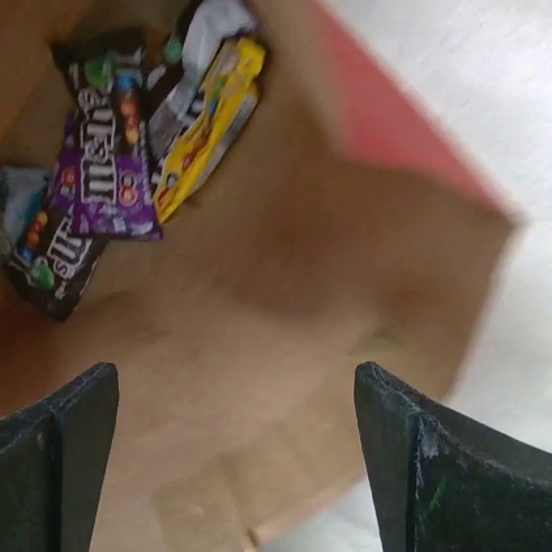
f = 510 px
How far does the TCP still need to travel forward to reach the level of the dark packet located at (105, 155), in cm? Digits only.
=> 20.2
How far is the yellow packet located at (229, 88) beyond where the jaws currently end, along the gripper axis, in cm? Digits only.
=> 19.7
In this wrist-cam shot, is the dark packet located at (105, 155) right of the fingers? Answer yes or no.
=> No
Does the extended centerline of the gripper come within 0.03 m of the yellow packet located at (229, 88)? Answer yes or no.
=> Yes
